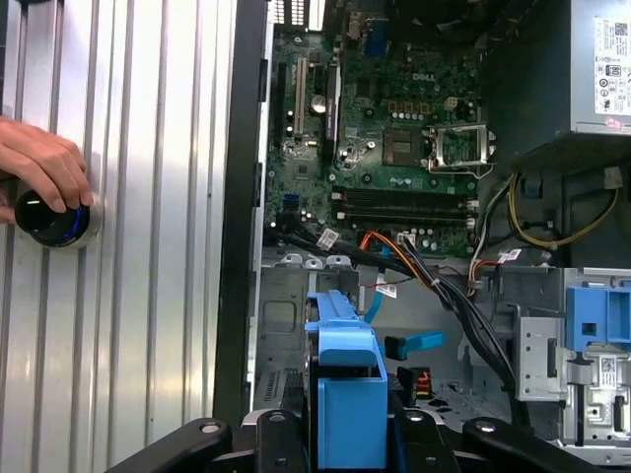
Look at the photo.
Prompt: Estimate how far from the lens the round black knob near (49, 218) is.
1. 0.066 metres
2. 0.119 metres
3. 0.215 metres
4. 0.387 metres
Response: 4

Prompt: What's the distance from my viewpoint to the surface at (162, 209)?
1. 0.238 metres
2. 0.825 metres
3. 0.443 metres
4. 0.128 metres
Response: 3

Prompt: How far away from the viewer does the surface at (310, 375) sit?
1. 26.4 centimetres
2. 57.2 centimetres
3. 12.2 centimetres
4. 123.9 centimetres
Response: 3

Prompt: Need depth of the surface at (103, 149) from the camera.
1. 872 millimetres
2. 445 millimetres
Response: 2

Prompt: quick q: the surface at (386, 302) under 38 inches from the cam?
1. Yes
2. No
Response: 1

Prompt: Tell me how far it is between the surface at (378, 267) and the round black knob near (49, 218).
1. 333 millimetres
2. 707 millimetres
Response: 1

